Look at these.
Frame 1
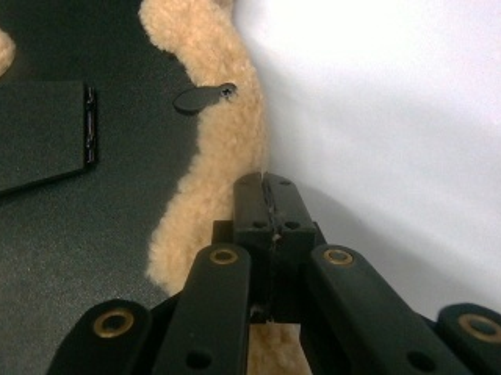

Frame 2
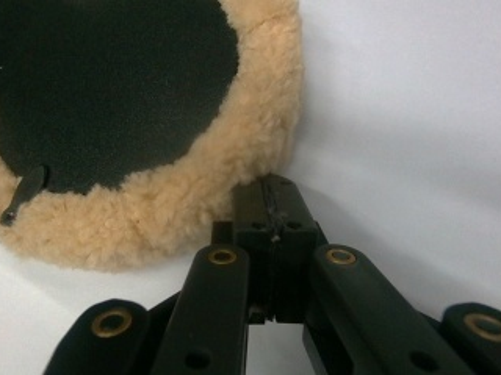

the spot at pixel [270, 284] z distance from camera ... 7.7 cm
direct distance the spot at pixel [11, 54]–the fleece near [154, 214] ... 7.6 cm
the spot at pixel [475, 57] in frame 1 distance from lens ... 13.9 cm
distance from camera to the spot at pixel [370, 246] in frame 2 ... 11.0 cm
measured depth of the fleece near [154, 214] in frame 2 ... 9.3 cm
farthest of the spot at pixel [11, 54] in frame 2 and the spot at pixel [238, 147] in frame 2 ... the spot at pixel [11, 54] in frame 2
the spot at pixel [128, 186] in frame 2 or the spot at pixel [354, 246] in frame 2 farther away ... the spot at pixel [354, 246] in frame 2
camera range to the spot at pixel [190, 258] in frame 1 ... 10.1 cm
